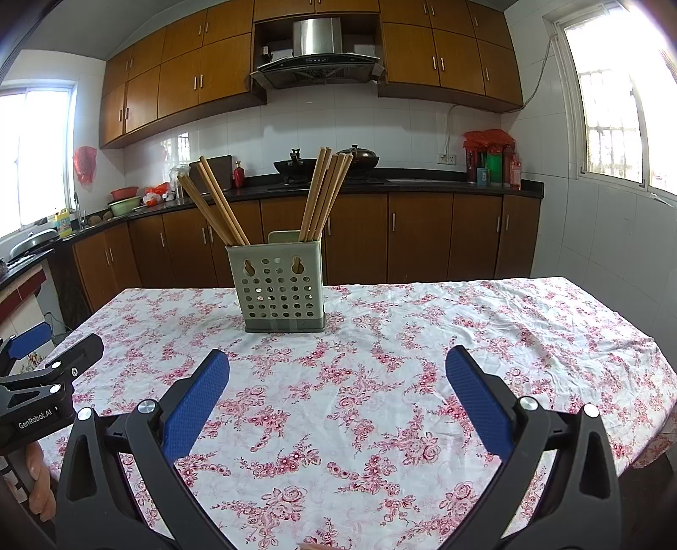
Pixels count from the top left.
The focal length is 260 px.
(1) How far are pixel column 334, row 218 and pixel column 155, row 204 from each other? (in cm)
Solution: They're about 161.2 centimetres apart.
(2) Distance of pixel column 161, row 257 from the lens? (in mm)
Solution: Maybe 1588 millimetres.
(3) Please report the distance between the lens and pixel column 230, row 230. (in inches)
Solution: 12.9 inches, roughly.
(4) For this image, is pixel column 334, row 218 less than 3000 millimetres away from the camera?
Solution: Yes
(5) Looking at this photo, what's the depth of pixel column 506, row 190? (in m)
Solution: Maybe 1.401 metres.
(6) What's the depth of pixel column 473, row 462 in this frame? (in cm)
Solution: About 16.9 centimetres.
